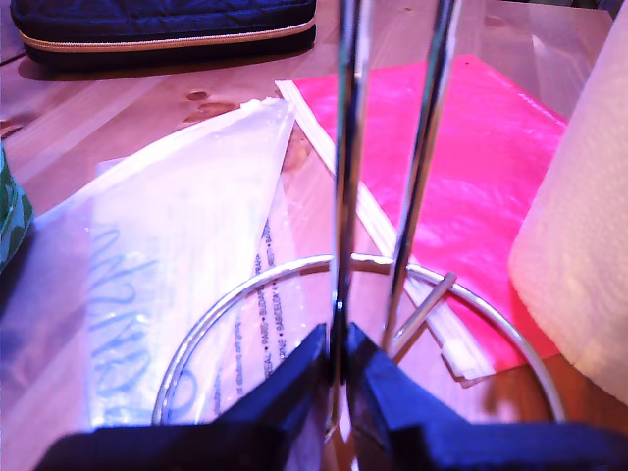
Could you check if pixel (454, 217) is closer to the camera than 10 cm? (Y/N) N.
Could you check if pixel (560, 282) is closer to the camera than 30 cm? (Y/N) Y.
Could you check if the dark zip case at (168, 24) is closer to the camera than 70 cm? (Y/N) Y.
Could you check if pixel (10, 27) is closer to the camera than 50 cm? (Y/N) Y.
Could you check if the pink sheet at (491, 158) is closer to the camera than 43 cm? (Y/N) Y.
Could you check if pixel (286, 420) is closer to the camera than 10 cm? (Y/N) Y.
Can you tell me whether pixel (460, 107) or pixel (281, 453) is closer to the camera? pixel (281, 453)
